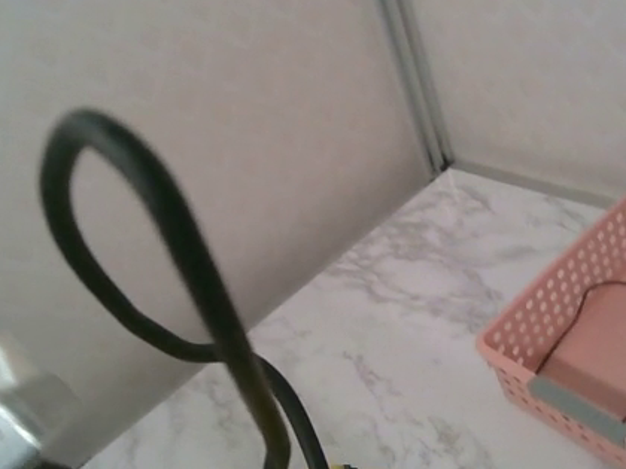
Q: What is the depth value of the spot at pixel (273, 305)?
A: About 83.3 centimeters.
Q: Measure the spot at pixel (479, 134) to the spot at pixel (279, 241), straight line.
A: Somewhere around 31.9 centimeters.
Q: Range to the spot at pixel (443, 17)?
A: It's roughly 74.9 centimeters from the lens.
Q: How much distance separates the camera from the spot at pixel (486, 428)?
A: 50.2 centimeters from the camera.
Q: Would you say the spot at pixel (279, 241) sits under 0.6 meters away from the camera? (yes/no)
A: no
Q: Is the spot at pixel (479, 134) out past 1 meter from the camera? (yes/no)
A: no
